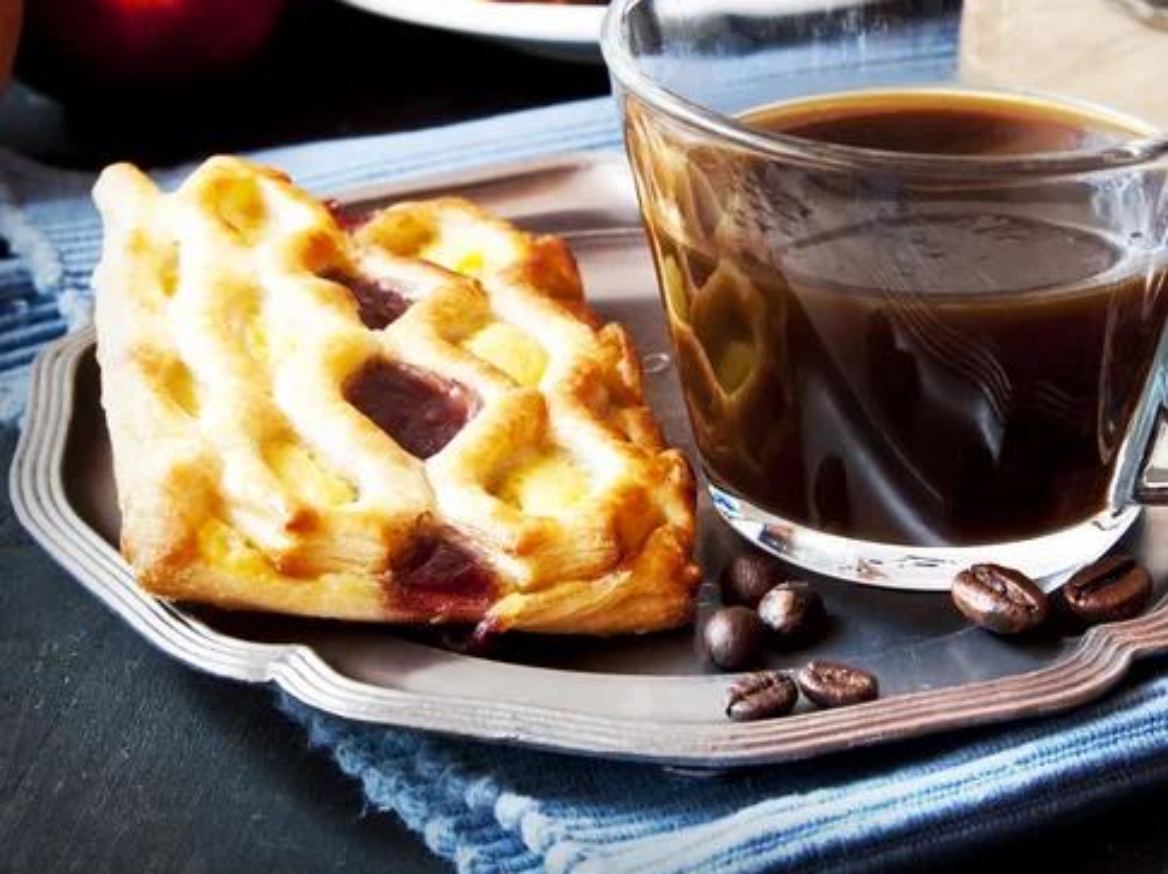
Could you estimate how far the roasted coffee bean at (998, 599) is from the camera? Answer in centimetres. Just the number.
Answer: 33.2
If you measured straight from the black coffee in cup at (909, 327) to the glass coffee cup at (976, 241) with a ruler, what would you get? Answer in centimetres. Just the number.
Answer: 1.5
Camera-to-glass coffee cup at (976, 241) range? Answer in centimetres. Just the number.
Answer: 32.3
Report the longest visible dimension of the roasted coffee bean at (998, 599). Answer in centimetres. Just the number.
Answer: 1.2
